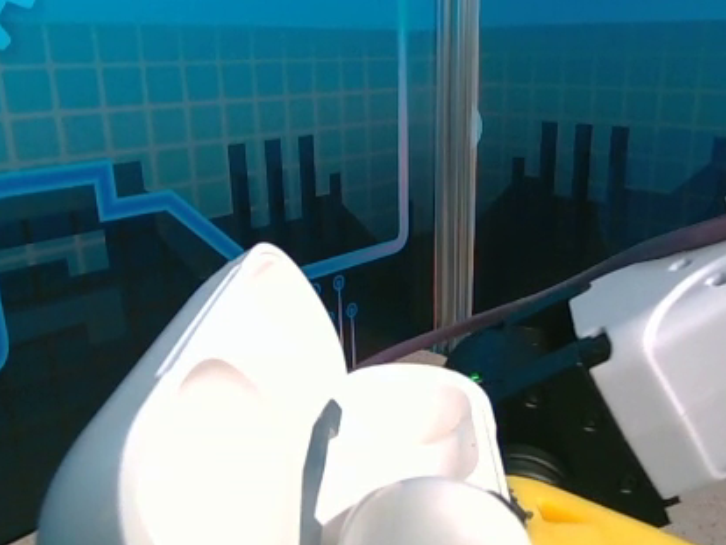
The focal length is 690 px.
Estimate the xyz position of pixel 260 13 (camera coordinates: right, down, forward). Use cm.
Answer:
(-9.6, -24.5, 64.7)

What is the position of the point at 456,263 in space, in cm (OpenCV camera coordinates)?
(12.5, -1.2, 89.8)

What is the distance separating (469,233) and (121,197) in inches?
17.82

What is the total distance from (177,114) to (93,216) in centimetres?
11.6

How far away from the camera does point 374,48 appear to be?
2.489 ft

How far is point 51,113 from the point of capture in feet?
1.750

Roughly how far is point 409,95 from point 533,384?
673mm

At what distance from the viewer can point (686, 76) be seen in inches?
25.96

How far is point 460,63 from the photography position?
818mm

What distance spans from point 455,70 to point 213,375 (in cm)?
79.9

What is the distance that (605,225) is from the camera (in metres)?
0.759

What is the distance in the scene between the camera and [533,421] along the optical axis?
0.187 m

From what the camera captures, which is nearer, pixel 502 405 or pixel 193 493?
pixel 193 493

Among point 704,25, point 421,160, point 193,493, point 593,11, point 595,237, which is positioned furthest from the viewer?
point 421,160

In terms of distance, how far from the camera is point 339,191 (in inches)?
30.05

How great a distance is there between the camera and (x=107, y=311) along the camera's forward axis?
0.595m

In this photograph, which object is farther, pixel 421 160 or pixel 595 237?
pixel 421 160

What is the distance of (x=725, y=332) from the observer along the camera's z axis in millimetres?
175

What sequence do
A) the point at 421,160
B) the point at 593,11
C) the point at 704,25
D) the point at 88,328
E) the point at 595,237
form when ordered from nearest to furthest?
1. the point at 88,328
2. the point at 704,25
3. the point at 593,11
4. the point at 595,237
5. the point at 421,160

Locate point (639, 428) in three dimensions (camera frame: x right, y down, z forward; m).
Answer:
(0.075, 0.042, 0.182)

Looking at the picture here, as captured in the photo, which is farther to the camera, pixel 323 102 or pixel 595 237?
pixel 595 237
